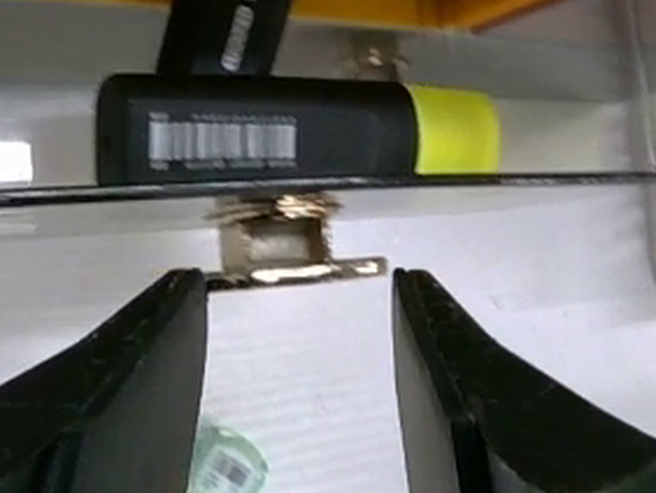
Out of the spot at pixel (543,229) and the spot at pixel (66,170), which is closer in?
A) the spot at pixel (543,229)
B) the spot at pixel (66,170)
B

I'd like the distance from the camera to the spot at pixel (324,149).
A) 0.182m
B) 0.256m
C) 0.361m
A

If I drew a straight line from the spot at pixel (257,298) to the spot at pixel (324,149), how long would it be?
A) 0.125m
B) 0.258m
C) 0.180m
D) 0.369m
A

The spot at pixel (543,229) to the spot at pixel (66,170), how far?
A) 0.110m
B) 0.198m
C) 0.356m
B

